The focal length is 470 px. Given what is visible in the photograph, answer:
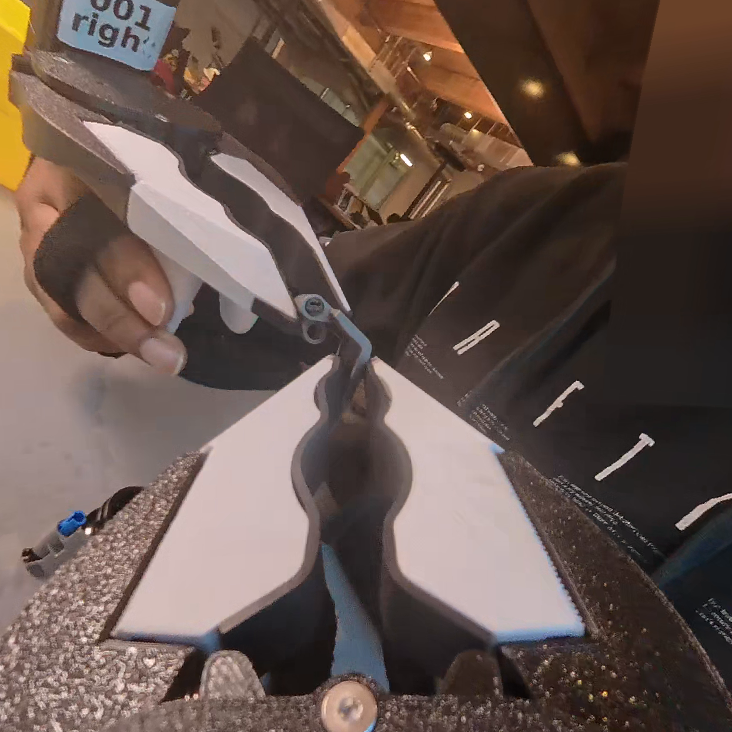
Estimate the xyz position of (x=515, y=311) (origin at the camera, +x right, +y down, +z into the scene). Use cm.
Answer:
(9.6, -3.3, 31.0)

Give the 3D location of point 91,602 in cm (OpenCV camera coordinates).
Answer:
(-3.9, 3.4, 6.4)

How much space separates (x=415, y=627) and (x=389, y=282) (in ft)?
1.161

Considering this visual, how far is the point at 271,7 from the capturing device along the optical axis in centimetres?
502.2

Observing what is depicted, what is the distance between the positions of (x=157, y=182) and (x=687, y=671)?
17.4 cm

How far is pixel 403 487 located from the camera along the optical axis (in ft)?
0.316

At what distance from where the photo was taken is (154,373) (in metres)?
0.315

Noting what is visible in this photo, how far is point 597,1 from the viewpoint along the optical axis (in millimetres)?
3770

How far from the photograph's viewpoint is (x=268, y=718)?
0.156ft

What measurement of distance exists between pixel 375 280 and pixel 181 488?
13.39 inches

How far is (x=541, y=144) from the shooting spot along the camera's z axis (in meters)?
4.865

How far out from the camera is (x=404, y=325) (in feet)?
1.274

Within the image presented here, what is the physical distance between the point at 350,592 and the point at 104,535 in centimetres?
22.0

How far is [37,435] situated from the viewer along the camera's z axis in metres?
0.209

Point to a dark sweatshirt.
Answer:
(593, 396)
